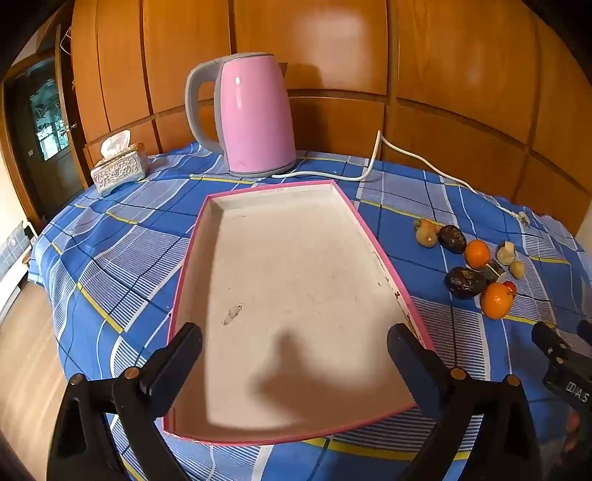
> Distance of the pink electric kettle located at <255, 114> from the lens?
Roughly 32.9 centimeters.
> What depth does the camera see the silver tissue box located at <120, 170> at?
46.7 centimeters.
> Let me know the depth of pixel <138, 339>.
About 17.2 centimeters from the camera.
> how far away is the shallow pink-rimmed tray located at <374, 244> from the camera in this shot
It's 21.7 centimeters away.
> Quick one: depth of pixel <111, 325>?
It's 18.1 centimeters away.
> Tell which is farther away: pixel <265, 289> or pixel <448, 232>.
Pixel <448, 232> is further away.
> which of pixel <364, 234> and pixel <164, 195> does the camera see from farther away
I'd go with pixel <164, 195>.
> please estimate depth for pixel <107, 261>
I'd say 26.1 centimeters.
